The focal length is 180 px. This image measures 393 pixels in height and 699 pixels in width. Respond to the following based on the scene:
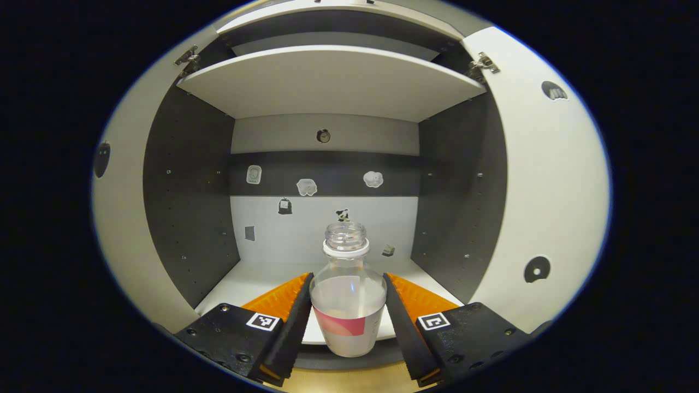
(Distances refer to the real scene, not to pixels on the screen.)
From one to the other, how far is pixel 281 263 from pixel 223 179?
11.45 inches

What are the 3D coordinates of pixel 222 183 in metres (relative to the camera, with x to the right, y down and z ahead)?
(-0.301, -0.041, 0.336)

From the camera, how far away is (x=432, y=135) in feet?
1.15

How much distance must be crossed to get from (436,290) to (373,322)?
272 mm

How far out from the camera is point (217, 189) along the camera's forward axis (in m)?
0.31

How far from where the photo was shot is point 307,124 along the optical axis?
1.222 ft

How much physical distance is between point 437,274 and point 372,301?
0.30 meters

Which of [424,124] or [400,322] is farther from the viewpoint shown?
[424,124]

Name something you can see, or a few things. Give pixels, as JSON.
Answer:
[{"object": "clear bottle", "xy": [348, 295]}]

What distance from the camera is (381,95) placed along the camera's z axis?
0.897 ft

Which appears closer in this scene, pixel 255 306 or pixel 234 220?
pixel 255 306

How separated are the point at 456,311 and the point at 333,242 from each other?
8.8 cm

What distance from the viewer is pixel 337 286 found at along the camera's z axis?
3.99 inches

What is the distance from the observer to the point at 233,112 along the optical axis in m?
0.30

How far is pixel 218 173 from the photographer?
12.31 inches

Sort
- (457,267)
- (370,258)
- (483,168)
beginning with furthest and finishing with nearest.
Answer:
1. (370,258)
2. (457,267)
3. (483,168)

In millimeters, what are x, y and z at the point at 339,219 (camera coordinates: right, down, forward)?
(-22, 57, 419)

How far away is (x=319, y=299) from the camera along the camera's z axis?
0.10 metres
